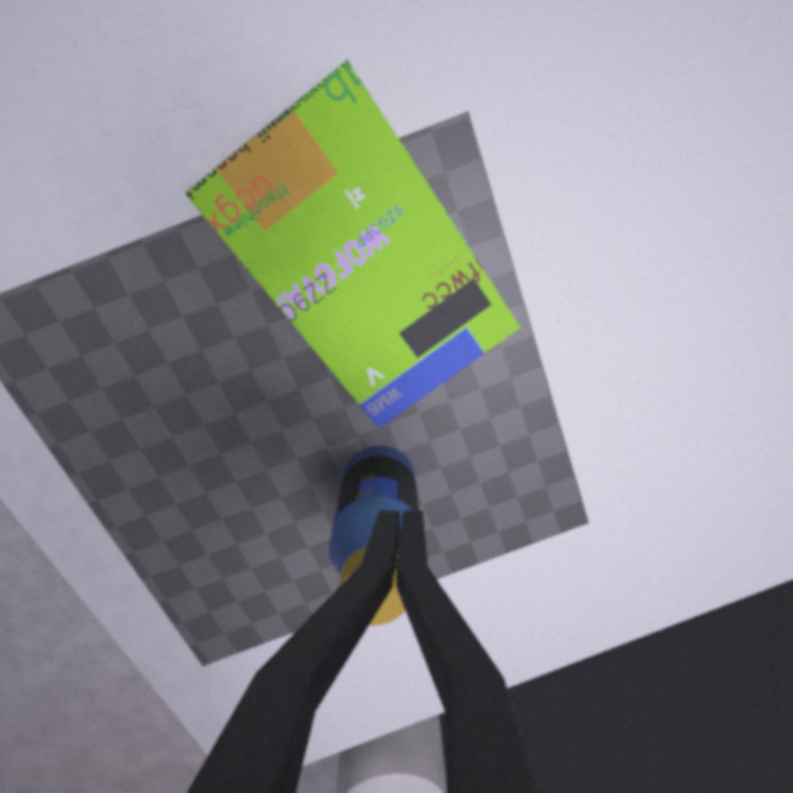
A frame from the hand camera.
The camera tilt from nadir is 17 degrees.
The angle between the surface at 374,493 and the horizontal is 90 degrees.
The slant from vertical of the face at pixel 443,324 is 90 degrees.
